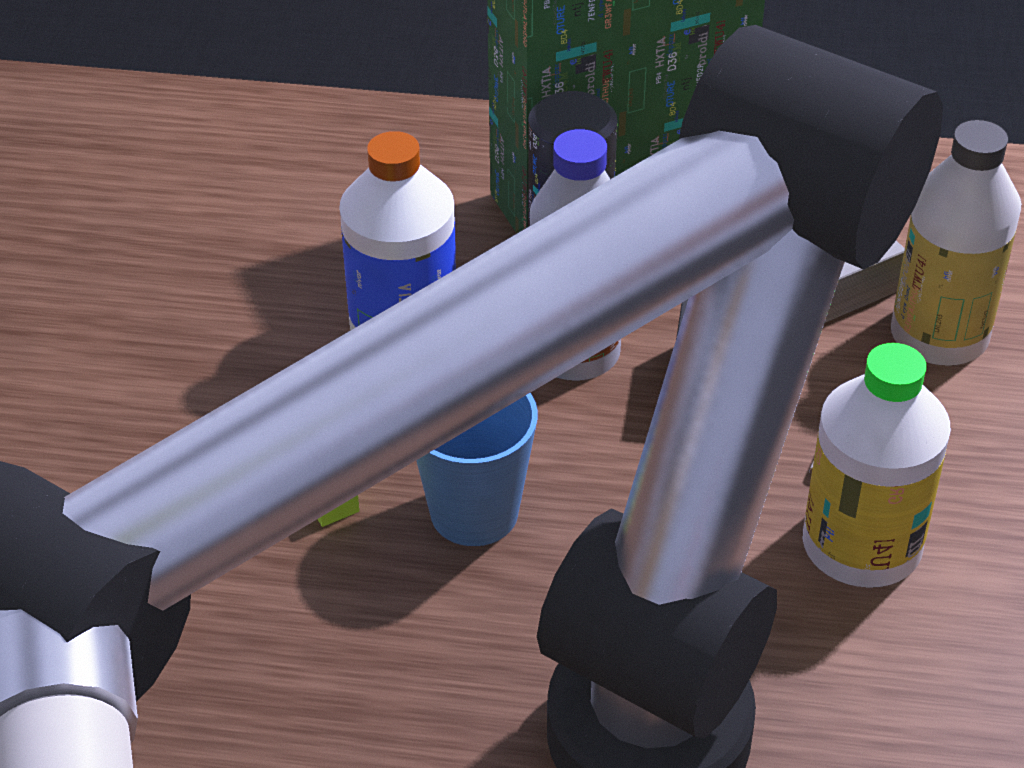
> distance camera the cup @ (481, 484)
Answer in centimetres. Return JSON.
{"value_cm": 105.5}
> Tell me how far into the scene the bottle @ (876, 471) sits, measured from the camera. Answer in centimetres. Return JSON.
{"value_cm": 101.5}
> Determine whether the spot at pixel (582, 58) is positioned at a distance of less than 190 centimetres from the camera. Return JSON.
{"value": true}
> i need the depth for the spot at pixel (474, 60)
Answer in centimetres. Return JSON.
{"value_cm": 259.0}
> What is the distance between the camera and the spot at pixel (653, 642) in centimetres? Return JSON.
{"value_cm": 90.2}
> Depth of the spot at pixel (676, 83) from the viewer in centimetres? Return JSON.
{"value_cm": 123.4}
